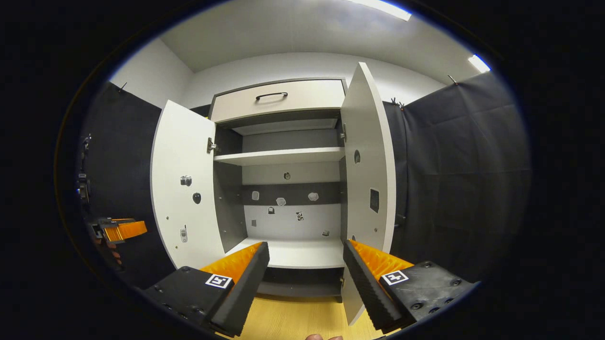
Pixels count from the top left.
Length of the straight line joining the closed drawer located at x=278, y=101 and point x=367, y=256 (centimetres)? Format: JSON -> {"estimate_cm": 46.9}
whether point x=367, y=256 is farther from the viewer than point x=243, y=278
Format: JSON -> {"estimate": true}
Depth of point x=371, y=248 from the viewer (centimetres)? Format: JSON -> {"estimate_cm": 10.2}
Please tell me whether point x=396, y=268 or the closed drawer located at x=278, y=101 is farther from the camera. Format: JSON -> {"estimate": "closed drawer located at x=278, y=101"}
